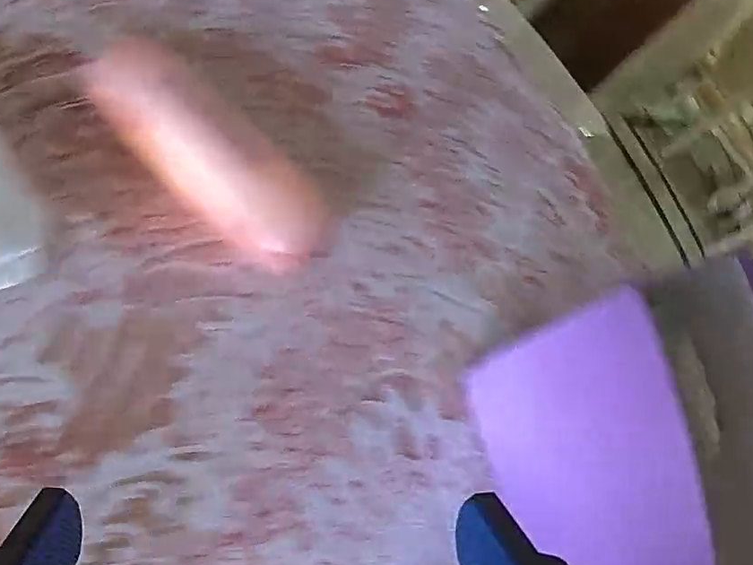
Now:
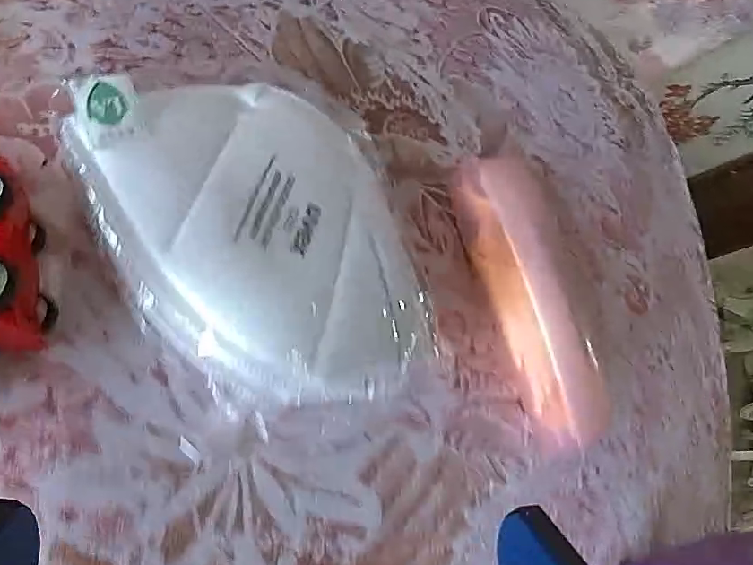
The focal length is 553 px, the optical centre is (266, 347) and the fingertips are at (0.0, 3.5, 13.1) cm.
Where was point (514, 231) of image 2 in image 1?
[135, 98]
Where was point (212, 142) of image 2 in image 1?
out of view
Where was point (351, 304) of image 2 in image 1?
out of view
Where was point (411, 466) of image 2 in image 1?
[93, 335]
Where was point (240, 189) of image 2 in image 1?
out of view
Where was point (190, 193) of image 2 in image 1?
out of view
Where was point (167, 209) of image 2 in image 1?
out of view
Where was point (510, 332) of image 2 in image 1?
[181, 183]
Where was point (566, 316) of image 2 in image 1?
[228, 143]
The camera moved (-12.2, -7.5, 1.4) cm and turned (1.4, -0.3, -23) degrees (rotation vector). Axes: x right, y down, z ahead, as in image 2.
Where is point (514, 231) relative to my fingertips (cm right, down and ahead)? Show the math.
Same point in image 1: (135, 98)
Lens distortion: too large to triangulate
Depth ≈ 22.5 cm
Right of the camera ≈ 11.1 cm
Down from the camera ≈ -5.2 cm
From the fingertips = (right, down, depth) - fingertips = (11.1, -5.2, 22.5) - (0.0, 3.5, 13.1) = (11.1, -8.7, 9.4) cm
Between the fingers? no
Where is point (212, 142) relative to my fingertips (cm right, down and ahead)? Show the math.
Same point in image 1: out of view, so can't triangulate
Depth ≈ 16.7 cm
Right of the camera ≈ -1.7 cm
Down from the camera ≈ -6.6 cm
From the fingertips = (right, down, depth) - fingertips = (-1.7, -6.6, 16.7) - (0.0, 3.5, 13.1) = (-1.7, -10.1, 3.6) cm
Between the fingers? no
